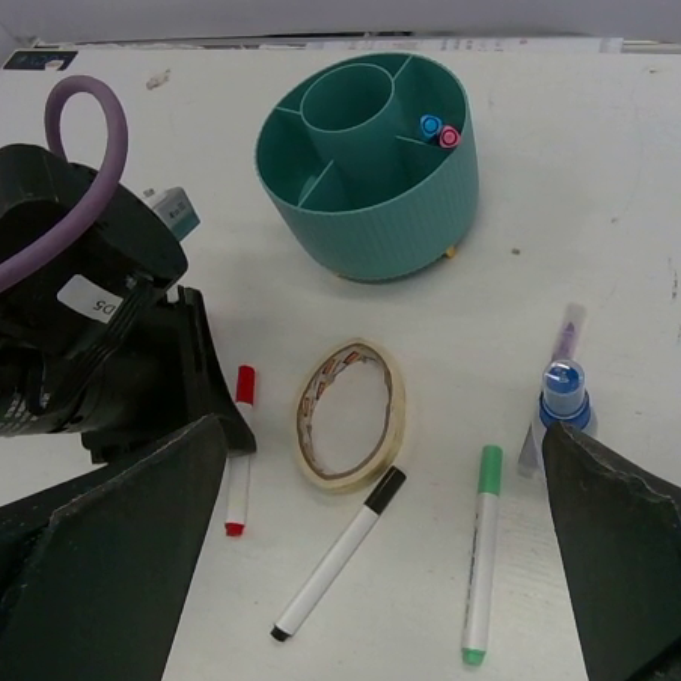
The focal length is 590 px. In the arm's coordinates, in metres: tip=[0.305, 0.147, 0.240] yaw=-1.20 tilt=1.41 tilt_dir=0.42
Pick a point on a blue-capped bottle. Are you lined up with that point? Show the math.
Blue-capped bottle: at (565, 403)
Where the gripper would land, going straight down: (488, 584)
Gap right in the picture ≈ 0.050 m
Gap up in the picture ≈ 0.054 m
Picture right, in the arm's axes = (cos(yaw), sin(yaw)) = (cos(-1.20), sin(-1.20)) = (0.362, -0.932)
Picture up, in the arm's axes = (-sin(yaw), cos(yaw)) = (0.932, 0.362)
Move = gap right × picture right + gap up × picture up = 0.050 × (0.362, -0.932) + 0.054 × (0.932, 0.362) = (0.068, -0.027) m
Goal = tip + move = (0.305, 0.147) + (0.068, -0.027) = (0.373, 0.120) m
Length of the move = √(0.068² + (-0.027)²) = 0.073 m
Lined up (within 0.02 m)? 0.073 ≥ 0.02, so no
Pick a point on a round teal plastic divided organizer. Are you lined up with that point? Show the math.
Round teal plastic divided organizer: at (362, 169)
Where the gripper would land, going straight down: (488, 584)
Gap right in the picture ≈ -0.058 m
Gap up in the picture ≈ 0.246 m
Picture right, in the arm's axes = (cos(yaw), sin(yaw)) = (cos(-1.20), sin(-1.20)) = (0.362, -0.932)
Picture up, in the arm's axes = (-sin(yaw), cos(yaw)) = (0.932, 0.362)
Move = gap right × picture right + gap up × picture up = -0.058 × (0.362, -0.932) + 0.246 × (0.932, 0.362) = (0.208, 0.143) m
Goal = tip + move = (0.305, 0.147) + (0.208, 0.143) = (0.513, 0.290) m
Length of the move = √(0.208² + 0.143²) = 0.252 m
Lined up (within 0.02 m)? 0.252 ≥ 0.02, so no
